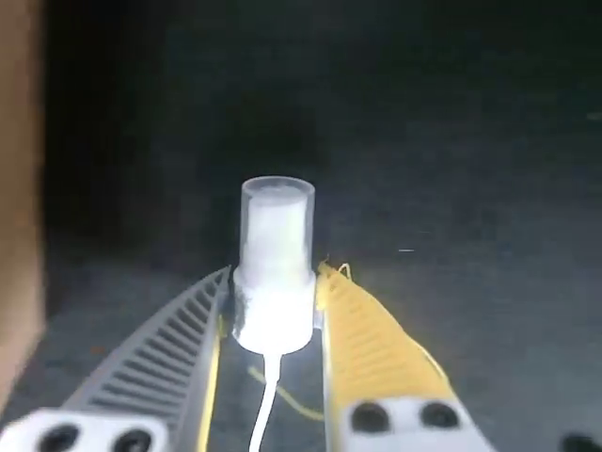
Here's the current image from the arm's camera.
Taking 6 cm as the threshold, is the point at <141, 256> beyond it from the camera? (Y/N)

Y

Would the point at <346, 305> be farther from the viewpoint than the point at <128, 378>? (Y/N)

Y

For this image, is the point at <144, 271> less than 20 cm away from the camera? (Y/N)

Y

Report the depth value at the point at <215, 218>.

14.2 cm

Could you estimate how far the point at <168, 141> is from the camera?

13.1 cm

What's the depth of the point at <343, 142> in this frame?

13.0 cm

